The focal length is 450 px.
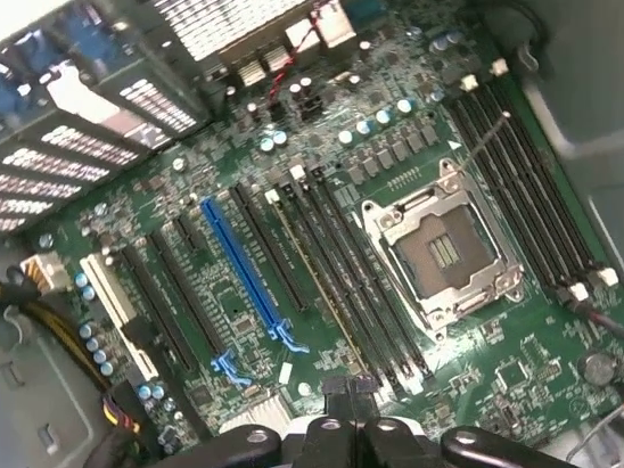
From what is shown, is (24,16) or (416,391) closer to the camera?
(24,16)

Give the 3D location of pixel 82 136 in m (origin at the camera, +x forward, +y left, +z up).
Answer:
(0.215, 0.109, 0.047)

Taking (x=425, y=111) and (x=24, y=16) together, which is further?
(x=425, y=111)

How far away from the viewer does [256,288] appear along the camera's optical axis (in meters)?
0.279

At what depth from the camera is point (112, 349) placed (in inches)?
11.48

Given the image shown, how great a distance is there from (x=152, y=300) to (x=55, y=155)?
0.105m

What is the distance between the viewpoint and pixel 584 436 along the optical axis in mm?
285

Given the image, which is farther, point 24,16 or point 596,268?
point 596,268

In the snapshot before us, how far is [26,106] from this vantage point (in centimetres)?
17.8

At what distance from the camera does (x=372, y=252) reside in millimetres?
285

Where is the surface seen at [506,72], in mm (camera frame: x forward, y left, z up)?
(281, -123, 102)

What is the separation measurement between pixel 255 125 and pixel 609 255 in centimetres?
24.0

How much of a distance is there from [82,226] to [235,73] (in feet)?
0.455

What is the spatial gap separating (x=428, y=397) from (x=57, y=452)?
0.216 metres

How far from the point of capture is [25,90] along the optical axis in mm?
175

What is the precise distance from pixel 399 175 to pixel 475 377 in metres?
0.139

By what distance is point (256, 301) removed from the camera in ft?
0.919

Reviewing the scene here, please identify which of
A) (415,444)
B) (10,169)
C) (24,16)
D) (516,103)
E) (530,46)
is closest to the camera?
(415,444)

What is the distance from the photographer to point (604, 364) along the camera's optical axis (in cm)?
27.8

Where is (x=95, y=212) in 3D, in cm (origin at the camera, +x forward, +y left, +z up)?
(29.1, 14.0, 1.4)

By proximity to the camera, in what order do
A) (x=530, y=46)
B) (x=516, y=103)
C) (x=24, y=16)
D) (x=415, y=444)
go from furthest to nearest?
1. (x=516, y=103)
2. (x=530, y=46)
3. (x=24, y=16)
4. (x=415, y=444)

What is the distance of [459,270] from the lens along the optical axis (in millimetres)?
281

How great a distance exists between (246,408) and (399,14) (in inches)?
10.68
